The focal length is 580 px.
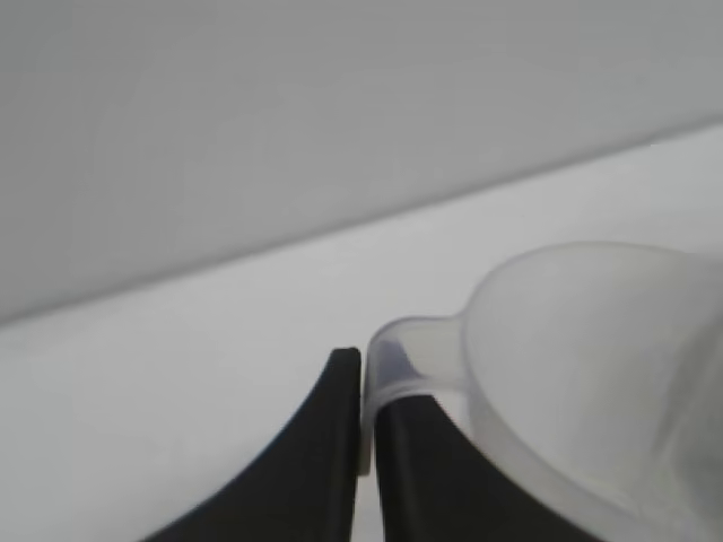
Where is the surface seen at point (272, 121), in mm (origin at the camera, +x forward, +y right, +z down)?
(390, -64, -90)

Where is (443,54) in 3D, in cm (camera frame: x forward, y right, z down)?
(41.3, 5.3, -14.2)

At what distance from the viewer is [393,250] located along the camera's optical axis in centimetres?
39.4

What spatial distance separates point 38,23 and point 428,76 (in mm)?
241

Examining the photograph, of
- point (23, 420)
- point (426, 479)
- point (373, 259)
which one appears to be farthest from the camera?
point (373, 259)

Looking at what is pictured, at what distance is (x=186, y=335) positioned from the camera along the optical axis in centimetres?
33.8

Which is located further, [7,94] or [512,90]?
[512,90]

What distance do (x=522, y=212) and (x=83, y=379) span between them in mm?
296

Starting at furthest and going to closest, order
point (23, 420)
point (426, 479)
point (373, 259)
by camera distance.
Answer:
point (373, 259), point (23, 420), point (426, 479)

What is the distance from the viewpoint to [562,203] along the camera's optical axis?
1.362ft

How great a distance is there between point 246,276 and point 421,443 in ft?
1.030

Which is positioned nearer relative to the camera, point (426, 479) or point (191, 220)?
point (426, 479)

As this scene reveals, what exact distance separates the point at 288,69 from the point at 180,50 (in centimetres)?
6.7

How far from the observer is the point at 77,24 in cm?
31.8

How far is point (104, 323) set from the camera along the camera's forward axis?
355mm

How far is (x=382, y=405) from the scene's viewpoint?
3.83 inches

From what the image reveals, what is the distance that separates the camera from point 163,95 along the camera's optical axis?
1.162 feet

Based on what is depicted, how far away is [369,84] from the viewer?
0.406m

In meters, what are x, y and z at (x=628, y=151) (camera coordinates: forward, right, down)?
(0.472, 0.209, -0.084)

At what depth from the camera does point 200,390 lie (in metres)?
0.302

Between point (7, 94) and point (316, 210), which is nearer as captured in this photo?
point (7, 94)

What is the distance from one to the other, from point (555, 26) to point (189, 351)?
0.339 meters

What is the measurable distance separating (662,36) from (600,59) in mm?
55
